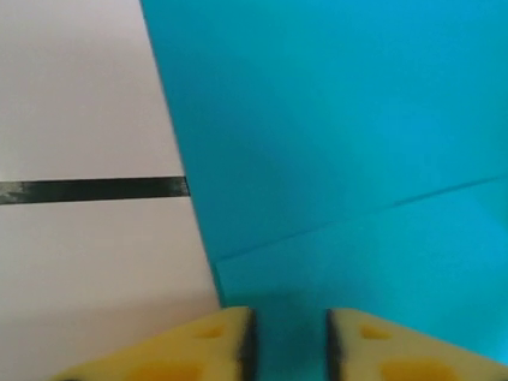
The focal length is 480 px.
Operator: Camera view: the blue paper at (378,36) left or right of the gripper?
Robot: right
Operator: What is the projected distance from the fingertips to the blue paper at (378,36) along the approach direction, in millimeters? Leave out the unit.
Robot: 40
